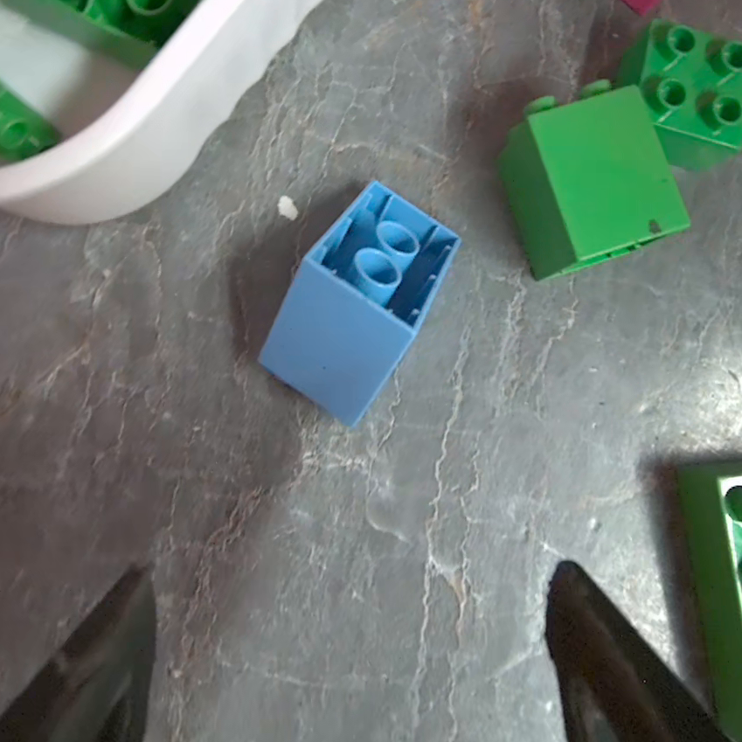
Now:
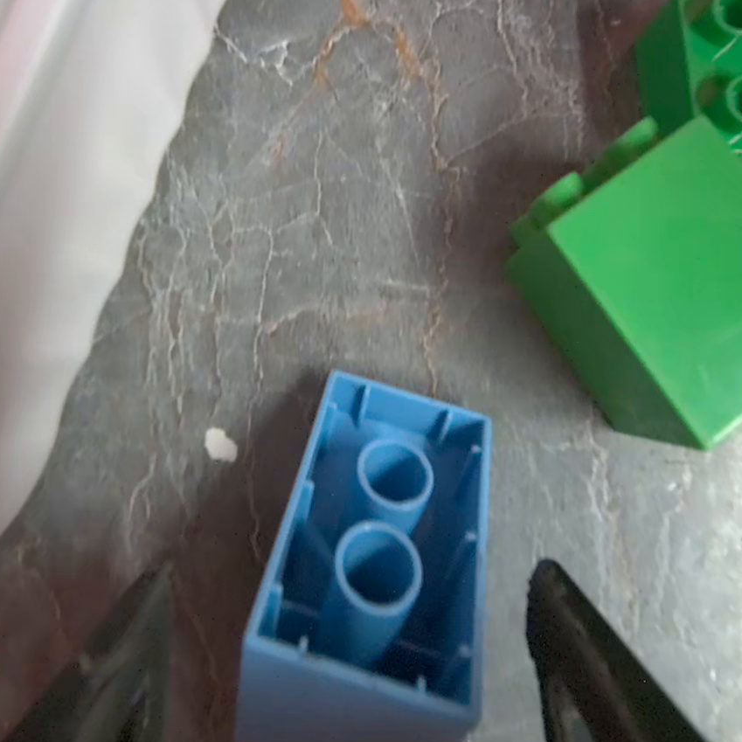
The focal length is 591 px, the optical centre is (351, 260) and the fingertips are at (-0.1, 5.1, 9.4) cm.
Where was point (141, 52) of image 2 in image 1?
out of view
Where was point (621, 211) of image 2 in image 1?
[573, 119]
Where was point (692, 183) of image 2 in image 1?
[619, 120]
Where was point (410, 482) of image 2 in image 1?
[405, 246]
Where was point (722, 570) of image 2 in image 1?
[573, 381]
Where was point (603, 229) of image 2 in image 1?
[559, 125]
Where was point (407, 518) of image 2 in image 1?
[399, 260]
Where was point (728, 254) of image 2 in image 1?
[625, 163]
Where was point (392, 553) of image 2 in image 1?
[386, 271]
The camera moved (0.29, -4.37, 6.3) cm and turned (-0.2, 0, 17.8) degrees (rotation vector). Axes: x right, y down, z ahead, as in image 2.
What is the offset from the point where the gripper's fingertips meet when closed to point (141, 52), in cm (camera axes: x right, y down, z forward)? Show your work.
In image 1: out of view, so can't triangulate
Depth ≈ 9.1 cm
Right of the camera ≈ -3.2 cm
Down from the camera ≈ -3.0 cm
Offset = (right, down, depth) − fingertips = (-3.2, -3.0, 9.1) − (-0.1, 5.1, 9.4) = (-3.1, -8.1, -0.3) cm
Would closing now pinch that exact spot? no
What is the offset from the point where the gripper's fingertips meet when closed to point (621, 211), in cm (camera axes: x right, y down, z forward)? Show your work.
In image 1: (573, 119)
Lens distortion: small
With the camera's turn undone = (573, 119) rotated by (0.2, 0, -17.8) degrees = (519, 56)
Shift in y = 56 − 211 = -155 px
Pixels from centre = 56 − 260 = -204 px
Depth = (focal length × move down − pixels from centre × move ahead) ÷ shift = (591 × (-4.37) − (-204) × 6.3) ÷ (-155) = (-2582.67 − (-1285.2)) ÷ (-155) = -1297.47 ÷ (-155) = 8.4 cm
Right of the camera = (x − centre x) × depth ÷ focal length = (621 − 351) × 8.4 ÷ 591 = 3.8 cm
Down from the camera = (y − centre y) × depth ÷ focal length = (211 − 260) × 8.4 ÷ 591 = -0.7 cm
Offset = (right, down, depth) − fingertips = (3.8, -0.7, 8.4) − (-0.1, 5.1, 9.4) = (3.9, -5.8, -1.0) cm
Would closing now pinch that exact spot? no
